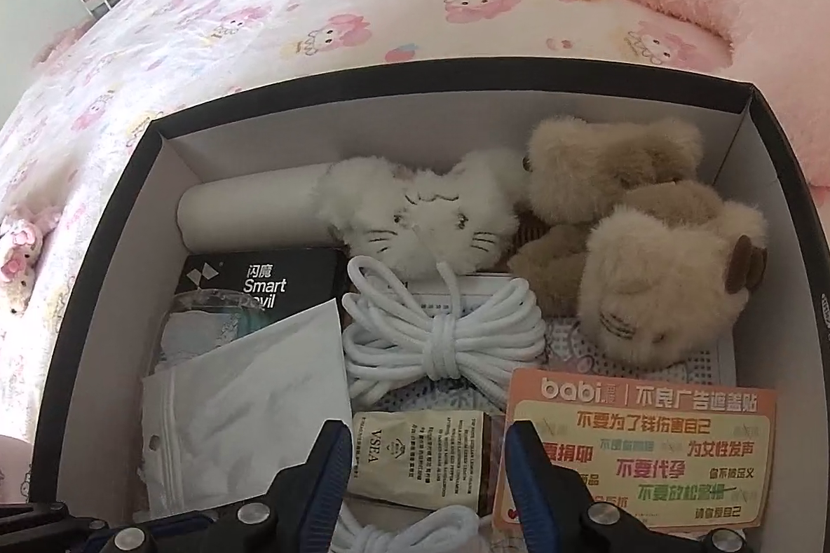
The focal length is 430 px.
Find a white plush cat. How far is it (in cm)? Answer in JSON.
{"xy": [426, 212], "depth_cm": 17.7}
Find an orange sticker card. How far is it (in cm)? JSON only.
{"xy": [636, 450], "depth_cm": 12.9}
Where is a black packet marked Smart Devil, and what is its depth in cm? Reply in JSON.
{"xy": [272, 278], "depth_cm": 20.5}
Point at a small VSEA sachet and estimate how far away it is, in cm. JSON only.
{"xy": [419, 457], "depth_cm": 14.3}
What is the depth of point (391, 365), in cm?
16.1
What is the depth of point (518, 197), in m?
0.180
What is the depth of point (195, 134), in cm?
19.2
